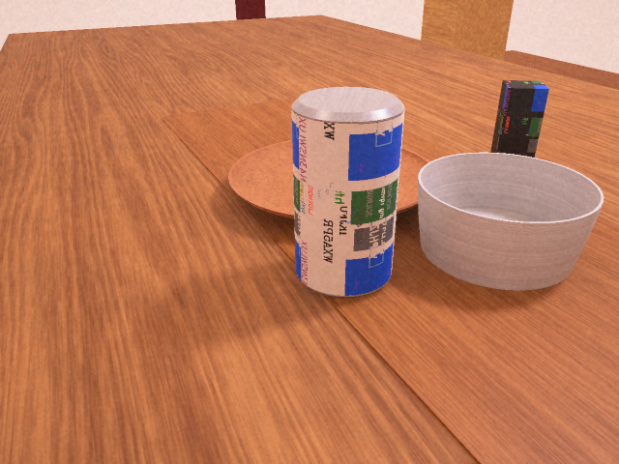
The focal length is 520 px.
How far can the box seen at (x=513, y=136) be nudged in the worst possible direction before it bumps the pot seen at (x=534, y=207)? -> 0.072 metres
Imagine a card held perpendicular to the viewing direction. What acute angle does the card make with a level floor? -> 61 degrees
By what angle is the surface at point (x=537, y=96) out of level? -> 90 degrees
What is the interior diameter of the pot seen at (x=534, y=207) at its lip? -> 0.119 metres
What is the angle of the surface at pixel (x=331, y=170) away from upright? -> 0 degrees
